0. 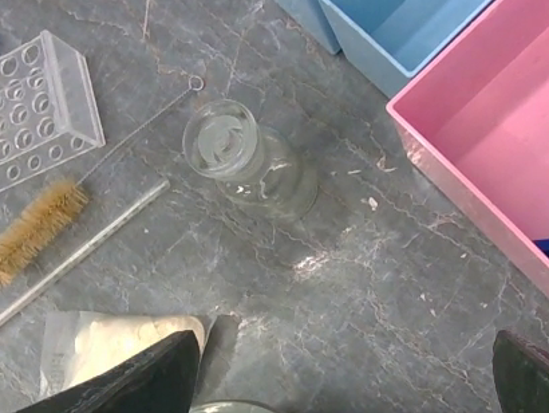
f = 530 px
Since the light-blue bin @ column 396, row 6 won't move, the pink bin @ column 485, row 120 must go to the left in the image to meet it.
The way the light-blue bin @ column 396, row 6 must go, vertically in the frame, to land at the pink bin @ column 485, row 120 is down.
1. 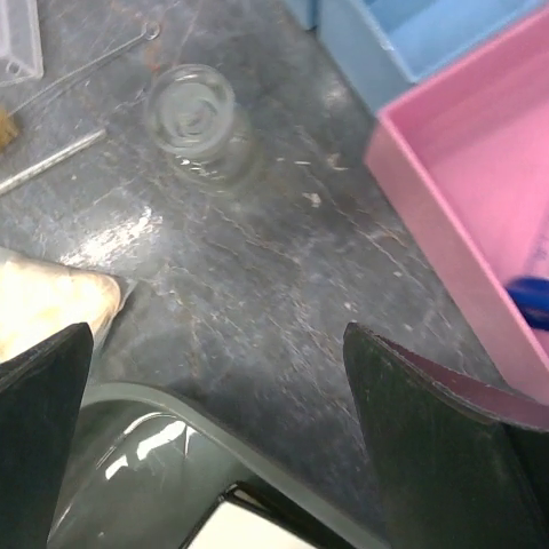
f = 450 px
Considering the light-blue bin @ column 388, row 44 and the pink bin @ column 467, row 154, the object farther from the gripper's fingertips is the pink bin.
